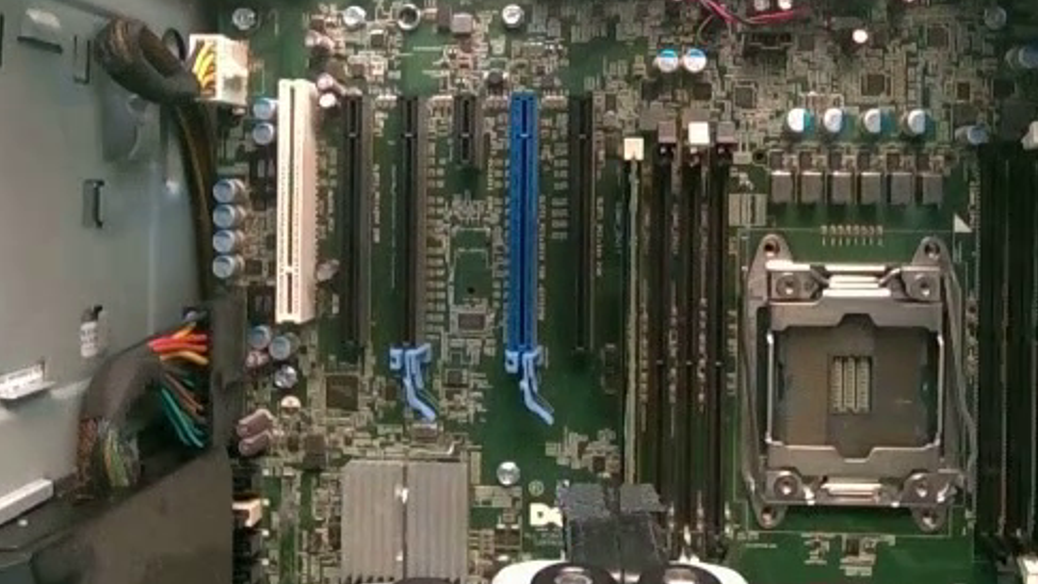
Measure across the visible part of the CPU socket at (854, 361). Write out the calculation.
Real size ≈ 8.4 cm
Opposite edges: (851, 506), (857, 265)
Size in the image = √((857 - 851)² + (506 - 265)²) = 241 px
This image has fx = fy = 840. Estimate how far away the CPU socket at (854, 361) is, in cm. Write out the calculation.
Depth = focal length × real size / size in the image = 840 × 8.4 / 241 = 29.3 cm
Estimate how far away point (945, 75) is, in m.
0.297
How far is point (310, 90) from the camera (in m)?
0.301
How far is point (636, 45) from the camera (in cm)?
30.4
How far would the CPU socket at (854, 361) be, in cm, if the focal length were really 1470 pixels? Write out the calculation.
Depth = focal length × real size / size in the image = 1470 × 8.4 / 241 = 51.2 cm
